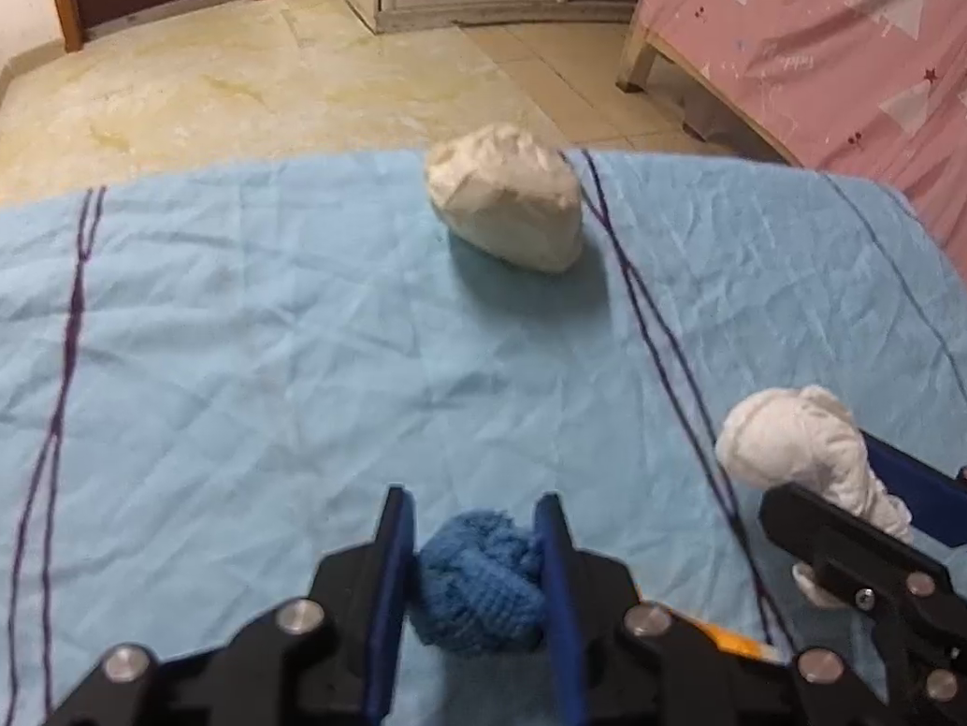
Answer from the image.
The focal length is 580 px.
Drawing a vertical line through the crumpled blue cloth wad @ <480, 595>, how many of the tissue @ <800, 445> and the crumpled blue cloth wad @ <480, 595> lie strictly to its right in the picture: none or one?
One
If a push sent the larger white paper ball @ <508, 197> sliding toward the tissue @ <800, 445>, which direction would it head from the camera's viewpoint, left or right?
Right
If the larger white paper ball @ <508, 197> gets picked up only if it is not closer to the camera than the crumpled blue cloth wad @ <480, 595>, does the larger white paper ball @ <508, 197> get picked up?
Yes
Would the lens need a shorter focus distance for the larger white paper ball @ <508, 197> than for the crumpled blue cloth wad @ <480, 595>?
No
